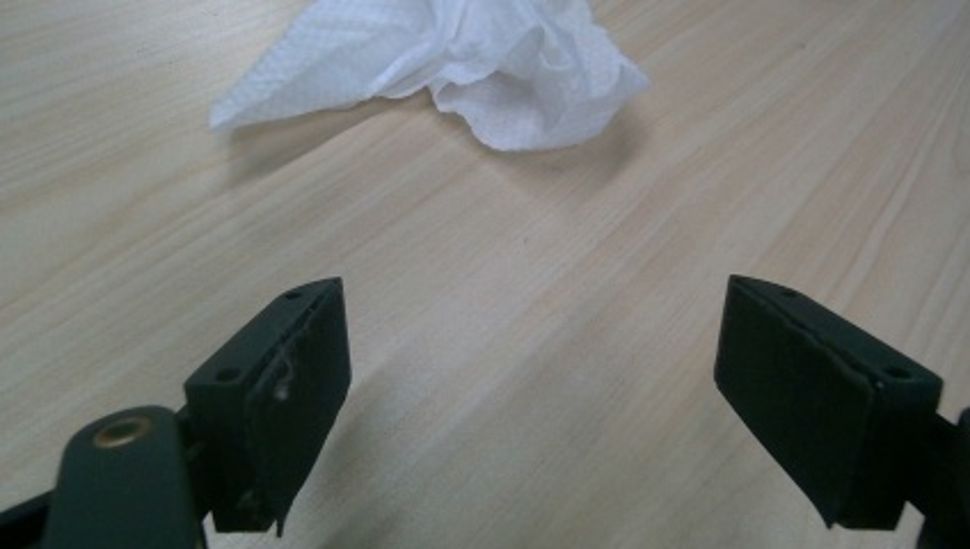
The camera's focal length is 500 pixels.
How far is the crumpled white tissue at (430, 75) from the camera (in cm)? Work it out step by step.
Physical span ≈ 12.6 cm
Endpoints: (245, 75), (643, 75)
Span in pixels = 643 - 245 = 398 px
Distance from the camera = focal length · physical span / span in pixels = 500 · 12.6 / 398 = 15.8 cm
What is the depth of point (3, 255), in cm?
12.6
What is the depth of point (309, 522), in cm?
10.5
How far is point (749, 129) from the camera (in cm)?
18.8
